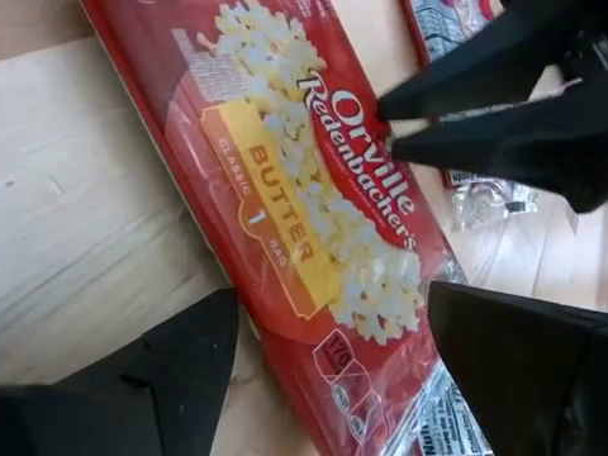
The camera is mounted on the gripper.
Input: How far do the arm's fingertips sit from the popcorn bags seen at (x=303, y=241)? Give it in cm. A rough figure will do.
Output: 2 cm
